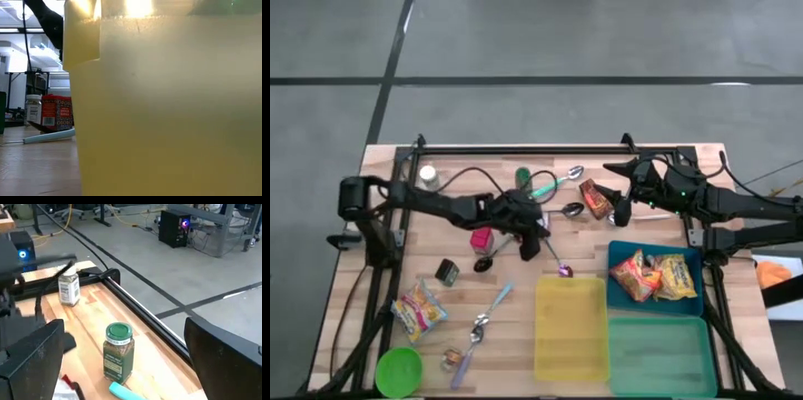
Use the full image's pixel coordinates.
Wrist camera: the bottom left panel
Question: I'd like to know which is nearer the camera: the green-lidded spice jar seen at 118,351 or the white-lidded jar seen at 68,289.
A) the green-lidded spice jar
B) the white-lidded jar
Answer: A

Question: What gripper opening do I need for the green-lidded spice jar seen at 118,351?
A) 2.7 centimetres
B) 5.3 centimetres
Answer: B

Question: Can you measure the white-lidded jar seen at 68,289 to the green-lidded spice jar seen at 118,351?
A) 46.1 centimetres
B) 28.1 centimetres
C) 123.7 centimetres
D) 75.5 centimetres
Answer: B

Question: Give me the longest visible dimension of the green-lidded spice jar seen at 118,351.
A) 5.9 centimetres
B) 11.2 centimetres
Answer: B

